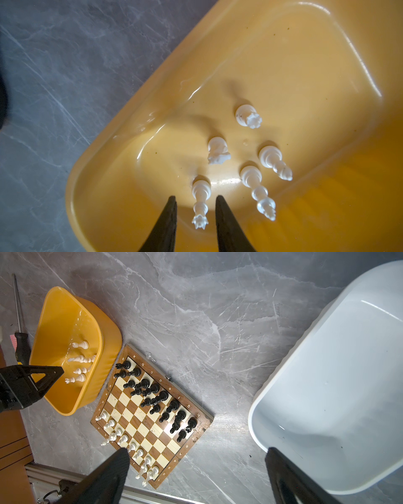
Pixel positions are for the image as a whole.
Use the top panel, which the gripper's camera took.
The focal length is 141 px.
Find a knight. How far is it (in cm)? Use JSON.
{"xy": [217, 152], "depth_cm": 11.7}
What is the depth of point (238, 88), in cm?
12.5
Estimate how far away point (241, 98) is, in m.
0.126
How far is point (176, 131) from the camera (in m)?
0.137
